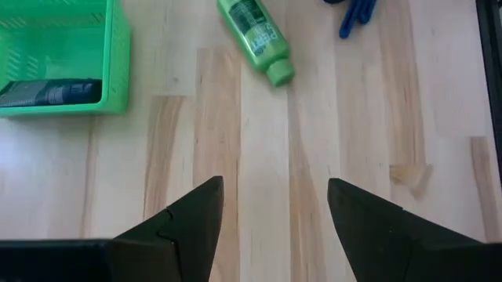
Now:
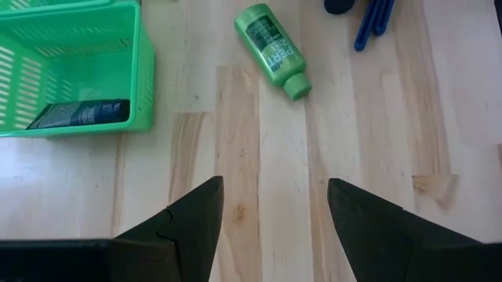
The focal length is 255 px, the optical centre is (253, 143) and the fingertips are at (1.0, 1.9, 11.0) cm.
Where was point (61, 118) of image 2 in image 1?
[25, 97]
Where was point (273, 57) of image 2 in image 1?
[256, 41]
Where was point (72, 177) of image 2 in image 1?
[39, 161]
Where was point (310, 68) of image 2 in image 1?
[293, 54]
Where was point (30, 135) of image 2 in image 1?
out of view
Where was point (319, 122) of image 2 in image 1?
[301, 110]
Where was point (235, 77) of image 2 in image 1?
[217, 60]
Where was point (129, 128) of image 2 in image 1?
[101, 109]
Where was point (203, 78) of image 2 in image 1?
[183, 60]
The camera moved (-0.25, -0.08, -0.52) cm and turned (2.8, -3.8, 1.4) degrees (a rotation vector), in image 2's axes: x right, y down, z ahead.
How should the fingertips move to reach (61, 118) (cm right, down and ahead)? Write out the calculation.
In image 1: (25, 97)
Lens distortion: small
Without the rotation = (25, 97) rotated by (-2.8, 3.8, -1.4) degrees = (54, 117)
Disparity in x = 54 - 61 = -7 px, too small to triangulate
Estimated depth ≈ 23.6 cm
Right of the camera ≈ -18.0 cm
Down from the camera ≈ -2.3 cm
Offset = (right, down, depth) - fingertips = (-18.0, -2.3, 23.6) - (1.0, 1.9, 11.0) = (-19.0, -4.2, 12.6) cm
Between the fingers? no
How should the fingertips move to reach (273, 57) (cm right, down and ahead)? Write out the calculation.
In image 1: (256, 41)
Lens distortion: small
Without the rotation = (256, 41) rotated by (-2.8, 3.8, -1.4) degrees = (270, 55)
Disparity in x = 270 - 273 = -3 px, too small to triangulate
Estimated depth ≈ 22.9 cm
Right of the camera = (x - centre x) * depth / focal length = (273 - 253) * 22.9 / 255 = 1.8 cm
Down from the camera = (y - centre y) * depth / focal length = (57 - 143) * 22.9 / 255 = -7.7 cm
Offset = (right, down, depth) - fingertips = (1.8, -7.7, 22.9) - (1.0, 1.9, 11.0) = (0.8, -9.6, 11.9) cm
Between the fingers? no
